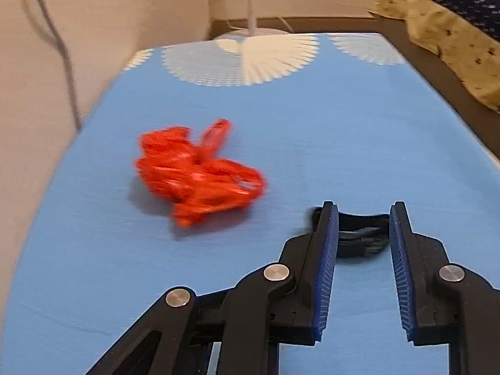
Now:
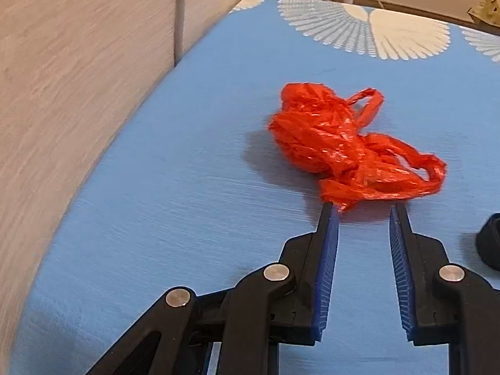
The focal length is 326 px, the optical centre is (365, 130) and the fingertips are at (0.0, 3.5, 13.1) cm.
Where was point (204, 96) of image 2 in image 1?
[100, 153]
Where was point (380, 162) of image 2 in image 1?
[213, 182]
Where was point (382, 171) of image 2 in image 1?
[213, 189]
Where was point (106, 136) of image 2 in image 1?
[35, 198]
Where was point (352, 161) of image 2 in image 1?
[190, 186]
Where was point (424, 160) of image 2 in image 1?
[248, 173]
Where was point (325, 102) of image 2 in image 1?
[165, 144]
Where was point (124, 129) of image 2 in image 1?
[48, 191]
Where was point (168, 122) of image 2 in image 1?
[76, 180]
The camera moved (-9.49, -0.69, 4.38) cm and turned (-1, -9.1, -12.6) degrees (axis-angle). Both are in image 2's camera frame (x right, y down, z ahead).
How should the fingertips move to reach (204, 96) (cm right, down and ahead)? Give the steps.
In image 1: (100, 153)
Lens distortion: too large to triangulate
Depth ≈ 25.0 cm
Right of the camera ≈ -13.5 cm
Down from the camera ≈ -2.9 cm
Offset = (right, down, depth) - fingertips = (-13.5, -2.9, 25.0) - (0.0, 3.5, 13.1) = (-13.5, -6.4, 11.9) cm
Between the fingers? no
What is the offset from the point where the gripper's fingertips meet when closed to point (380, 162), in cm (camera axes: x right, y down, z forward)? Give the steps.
In image 1: (213, 182)
Lens distortion: too large to triangulate
Depth ≈ 20.5 cm
Right of the camera = (x - centre x) · depth / focal length = (380 - 365) · 20.5 / 326 = 0.9 cm
Down from the camera = (y - centre y) · depth / focal length = (162 - 130) · 20.5 / 326 = 2.0 cm
Offset = (right, down, depth) - fingertips = (0.9, 2.0, 20.5) - (0.0, 3.5, 13.1) = (0.9, -1.5, 7.4) cm
Between the fingers? no
